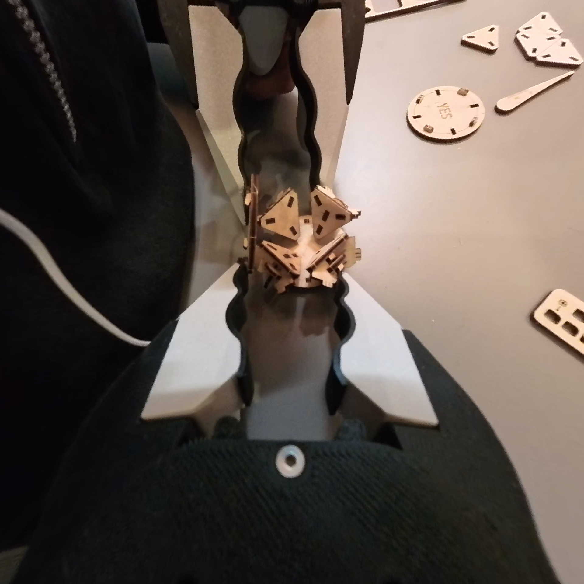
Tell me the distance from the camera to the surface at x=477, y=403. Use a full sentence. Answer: In camera coordinates, the surface at x=477, y=403 has a depth of 12.8 cm.
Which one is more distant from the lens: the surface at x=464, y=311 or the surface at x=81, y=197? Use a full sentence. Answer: In terms of distance to the camera, between the surface at x=464, y=311 and the surface at x=81, y=197 the larger belongs to the surface at x=464, y=311.
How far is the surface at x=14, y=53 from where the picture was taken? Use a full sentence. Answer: The distance between the lens and the surface at x=14, y=53 is 7.9 cm.
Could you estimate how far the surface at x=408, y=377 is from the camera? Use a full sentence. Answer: The surface at x=408, y=377 appears at a camera distance of 7.1 cm.
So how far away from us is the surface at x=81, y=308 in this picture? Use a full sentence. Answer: In camera coordinates, the surface at x=81, y=308 has a depth of 10.5 cm.
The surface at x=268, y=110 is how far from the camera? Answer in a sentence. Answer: The distance from the camera to the surface at x=268, y=110 comes out to 21.4 cm.
